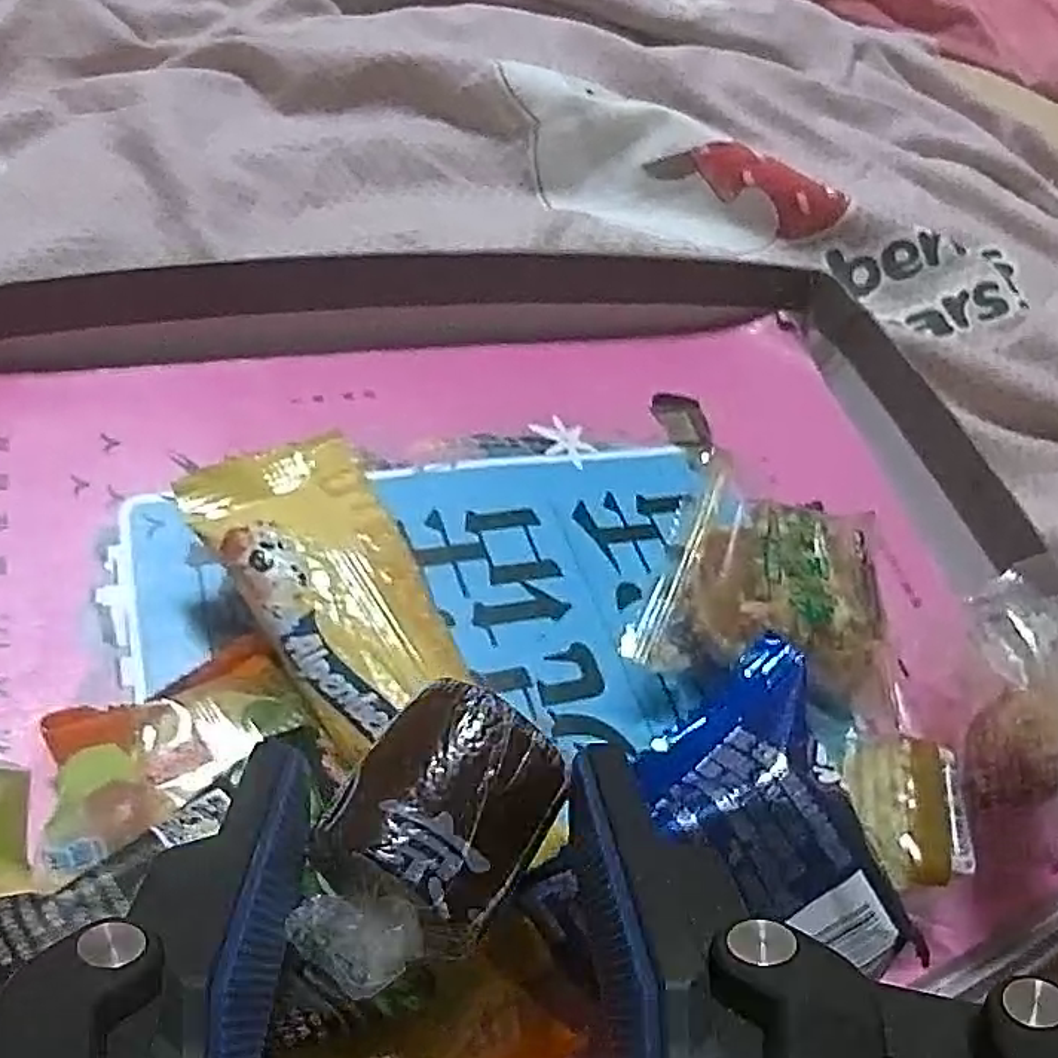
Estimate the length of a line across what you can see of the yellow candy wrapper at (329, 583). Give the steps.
Physical span ≈ 3.3 cm
Endpoints: (260, 627), (403, 538)
Span in the image = √((403 - 260)² + (627 - 538)²) = 168 px
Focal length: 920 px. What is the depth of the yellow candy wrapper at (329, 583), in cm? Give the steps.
Distance = focal length × physical span / span in the image = 920 × 3.3 / 168 = 18.1 cm
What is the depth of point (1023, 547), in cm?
23.2
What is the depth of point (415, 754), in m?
0.11
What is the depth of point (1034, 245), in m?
0.39
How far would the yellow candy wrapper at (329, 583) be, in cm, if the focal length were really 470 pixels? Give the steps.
Distance = focal length × physical span / span in the image = 470 × 3.3 / 168 = 9.2 cm
